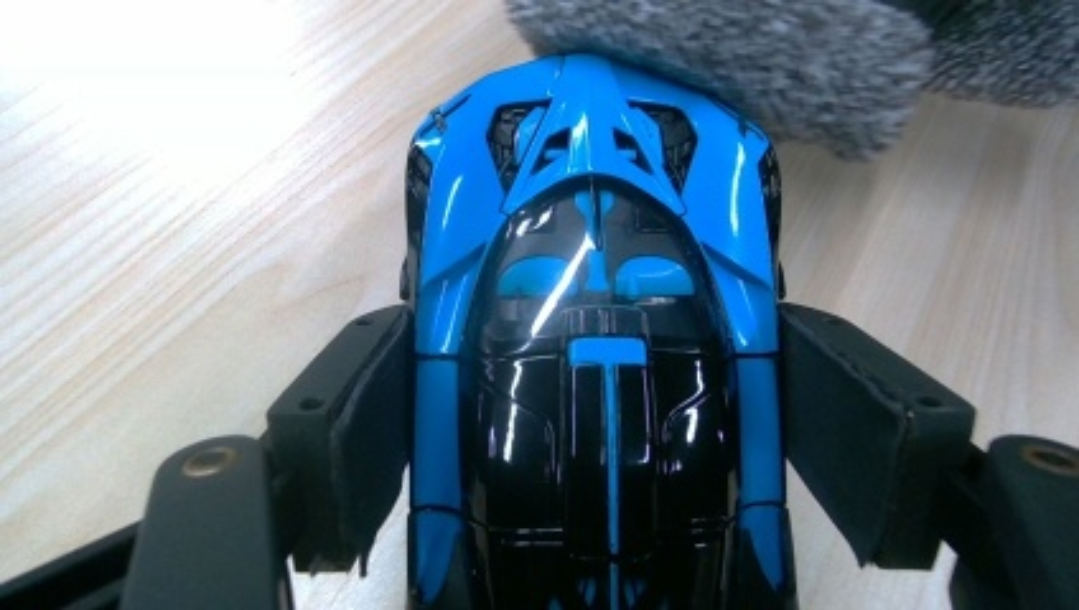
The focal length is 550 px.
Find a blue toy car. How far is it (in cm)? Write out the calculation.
Position in the image: (589, 273)
Endpoints: (417, 337), (775, 329)
Size in pixels = √((775 - 417)² + (337 - 329)²) = 358 px
True size ≈ 5.4 cm
Depth = focal length · true size / size in pixels = 550 · 5.4 / 358 = 8.3 cm
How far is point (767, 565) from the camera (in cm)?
7.6
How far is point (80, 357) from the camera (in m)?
0.136
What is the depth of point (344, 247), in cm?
15.2
